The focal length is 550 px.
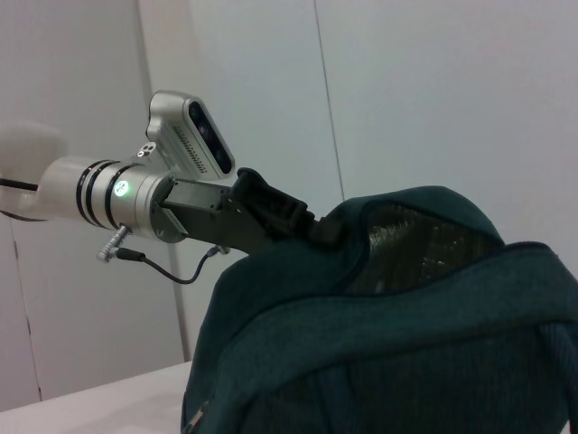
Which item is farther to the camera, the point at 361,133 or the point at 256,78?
the point at 256,78

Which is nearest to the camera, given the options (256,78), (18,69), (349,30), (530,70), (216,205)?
(216,205)

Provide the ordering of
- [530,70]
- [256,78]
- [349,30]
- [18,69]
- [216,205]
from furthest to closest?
[18,69] > [256,78] > [349,30] > [530,70] > [216,205]

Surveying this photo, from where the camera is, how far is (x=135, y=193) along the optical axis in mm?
393

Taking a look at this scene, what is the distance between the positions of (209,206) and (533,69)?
289 mm

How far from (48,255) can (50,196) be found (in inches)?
36.65

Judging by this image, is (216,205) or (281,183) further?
(281,183)

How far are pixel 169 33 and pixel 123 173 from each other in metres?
0.765

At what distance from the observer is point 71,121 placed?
1.300 meters

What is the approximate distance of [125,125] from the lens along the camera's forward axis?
133.5 cm

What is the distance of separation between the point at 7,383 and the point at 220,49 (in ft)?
3.051

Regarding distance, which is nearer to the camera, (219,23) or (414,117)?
(414,117)

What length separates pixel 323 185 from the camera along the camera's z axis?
0.709 meters

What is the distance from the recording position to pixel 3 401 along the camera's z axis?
4.167ft

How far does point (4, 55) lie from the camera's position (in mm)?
1246

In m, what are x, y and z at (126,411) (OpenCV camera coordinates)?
(-0.187, 0.215, 0.615)

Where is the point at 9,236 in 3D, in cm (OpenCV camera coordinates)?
(-64.8, 4.0, 125.4)

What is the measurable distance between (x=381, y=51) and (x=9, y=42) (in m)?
1.017

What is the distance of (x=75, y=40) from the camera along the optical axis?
1.297 meters

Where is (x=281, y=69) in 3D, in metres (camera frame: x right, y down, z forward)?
(-0.019, -0.207, 0.758)

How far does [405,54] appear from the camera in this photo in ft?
1.831

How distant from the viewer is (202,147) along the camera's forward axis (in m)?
0.444

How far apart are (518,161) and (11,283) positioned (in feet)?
3.856
